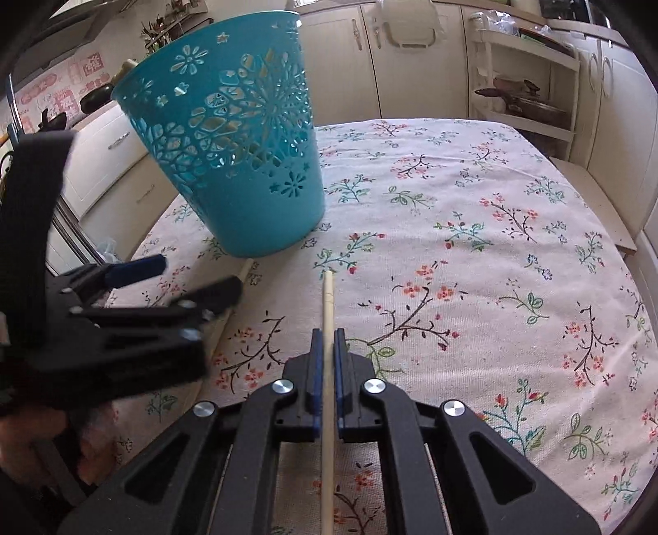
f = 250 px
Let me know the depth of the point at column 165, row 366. 7.3 cm
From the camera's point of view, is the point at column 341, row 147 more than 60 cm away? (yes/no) no
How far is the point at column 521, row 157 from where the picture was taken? 20.4 cm
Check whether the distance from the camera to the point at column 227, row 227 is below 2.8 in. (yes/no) no
